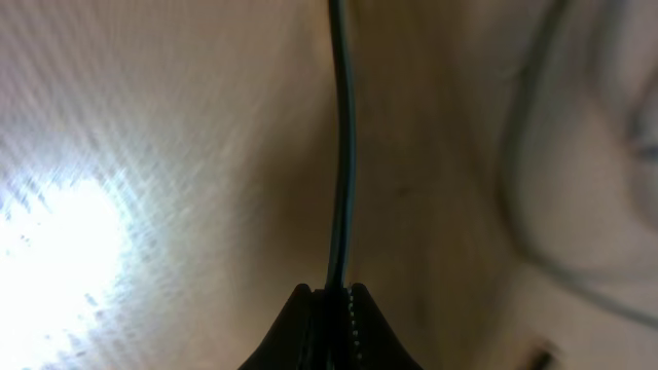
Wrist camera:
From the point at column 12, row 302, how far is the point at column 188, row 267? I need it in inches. Around 2.1 inches.
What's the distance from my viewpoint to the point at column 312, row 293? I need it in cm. Around 8.6 centimeters.
